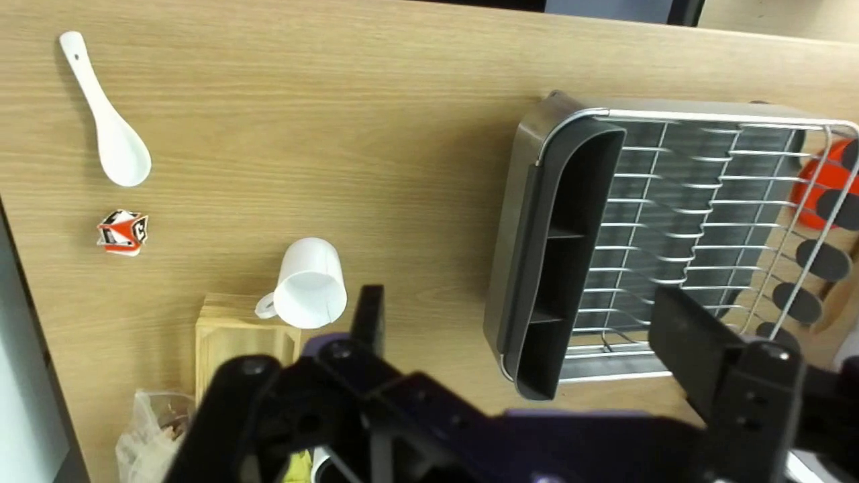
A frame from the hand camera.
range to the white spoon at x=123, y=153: 18.8 in
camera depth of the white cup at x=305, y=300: 20.4 in
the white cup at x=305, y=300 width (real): 3.0 in
